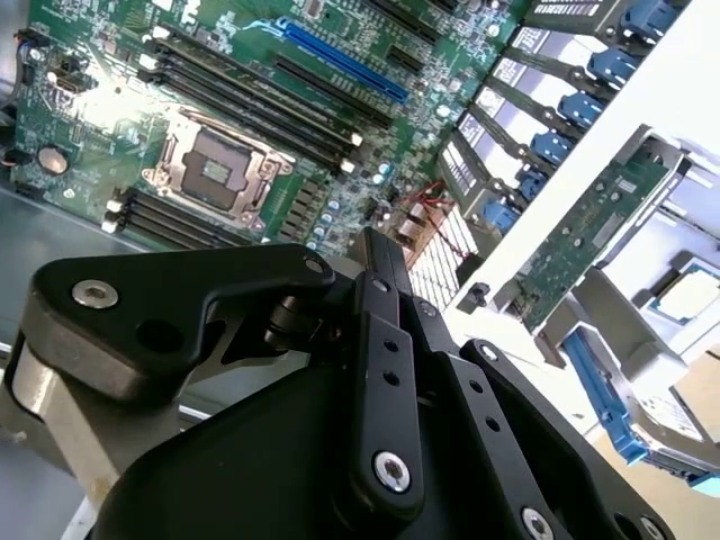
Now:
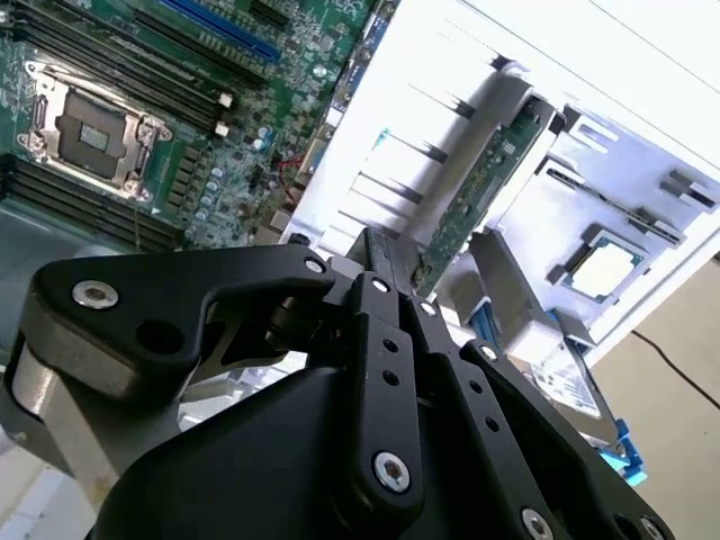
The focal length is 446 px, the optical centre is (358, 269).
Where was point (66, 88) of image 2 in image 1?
[199, 126]
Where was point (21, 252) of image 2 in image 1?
hidden
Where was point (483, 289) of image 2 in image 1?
[579, 315]
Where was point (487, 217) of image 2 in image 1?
[606, 252]
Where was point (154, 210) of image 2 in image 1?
[264, 239]
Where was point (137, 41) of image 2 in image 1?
[271, 82]
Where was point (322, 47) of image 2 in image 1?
[448, 89]
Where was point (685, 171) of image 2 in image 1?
out of view
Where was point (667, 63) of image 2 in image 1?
out of view
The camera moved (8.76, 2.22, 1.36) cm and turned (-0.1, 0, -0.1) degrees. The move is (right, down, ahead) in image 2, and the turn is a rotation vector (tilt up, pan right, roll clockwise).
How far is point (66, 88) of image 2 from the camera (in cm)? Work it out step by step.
Same point in image 1: (199, 126)
Lens distortion: small
Corrected for the turn = (199, 126) rotated by (0.1, 0, 0.1) degrees = (199, 125)
Shift in x = 199 − 66 = 133 px
Pixels from centre = 199 − 358 = -159 px
Depth = (focal length × move right − pixels from centre × move ahead) / shift = (446 × 8.76 − (-159) × 1.36) / 133 = (3906.96 − (-216.24)) / 133 = 4123.2 / 133 = 31.0 cm
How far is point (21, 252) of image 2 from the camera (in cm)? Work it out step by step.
Same point in image 1: hidden, so can't triangulate
Estimated depth ≈ 33.2 cm
